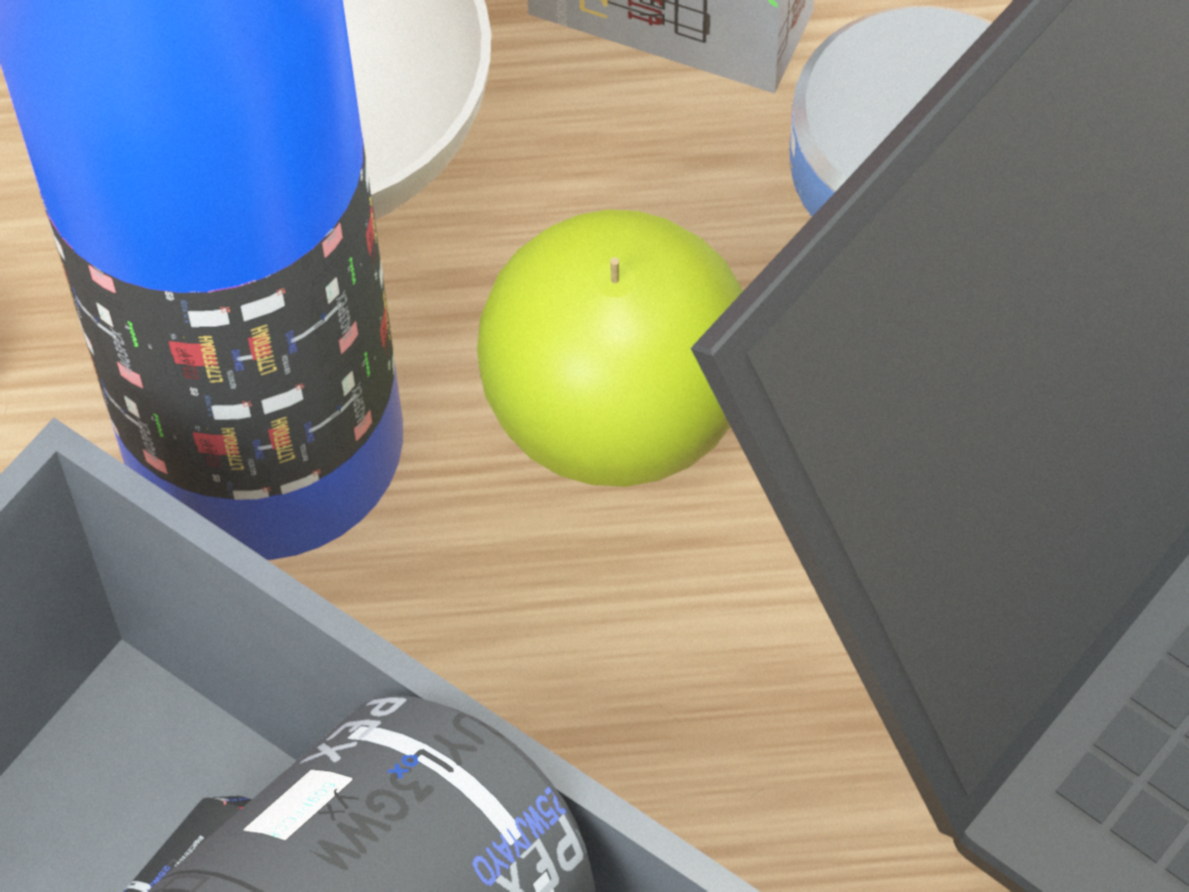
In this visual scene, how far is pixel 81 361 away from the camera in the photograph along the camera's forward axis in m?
0.98

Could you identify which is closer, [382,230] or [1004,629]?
[1004,629]

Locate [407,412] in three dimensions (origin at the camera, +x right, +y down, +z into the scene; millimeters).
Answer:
(-59, -10, 971)

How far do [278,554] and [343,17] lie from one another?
220 millimetres

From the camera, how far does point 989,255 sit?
82.8cm

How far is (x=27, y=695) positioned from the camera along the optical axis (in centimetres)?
89.5

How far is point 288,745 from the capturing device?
903 mm

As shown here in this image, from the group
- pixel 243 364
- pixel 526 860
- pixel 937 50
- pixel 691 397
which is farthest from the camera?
pixel 937 50

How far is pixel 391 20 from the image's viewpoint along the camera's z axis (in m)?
1.02

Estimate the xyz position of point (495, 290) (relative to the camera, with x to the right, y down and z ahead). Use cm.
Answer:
(-3.0, -4.6, 92.3)

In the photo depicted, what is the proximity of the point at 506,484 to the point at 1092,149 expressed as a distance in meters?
0.22

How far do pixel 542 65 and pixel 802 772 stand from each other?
0.27 meters

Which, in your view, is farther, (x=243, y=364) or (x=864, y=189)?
(x=243, y=364)

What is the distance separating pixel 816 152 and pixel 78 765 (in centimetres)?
29.8

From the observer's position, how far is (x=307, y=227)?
2.649ft

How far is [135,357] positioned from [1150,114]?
29.0cm

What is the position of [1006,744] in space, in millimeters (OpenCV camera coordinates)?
(119, 86, 888)

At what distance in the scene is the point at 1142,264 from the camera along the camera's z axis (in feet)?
2.87

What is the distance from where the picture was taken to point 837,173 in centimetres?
97.1

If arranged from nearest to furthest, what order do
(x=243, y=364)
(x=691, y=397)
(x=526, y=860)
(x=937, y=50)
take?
(x=526, y=860) → (x=243, y=364) → (x=691, y=397) → (x=937, y=50)

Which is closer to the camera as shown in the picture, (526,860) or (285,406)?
(526,860)

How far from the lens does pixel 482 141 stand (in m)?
1.02

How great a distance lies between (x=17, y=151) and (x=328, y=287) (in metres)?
0.23
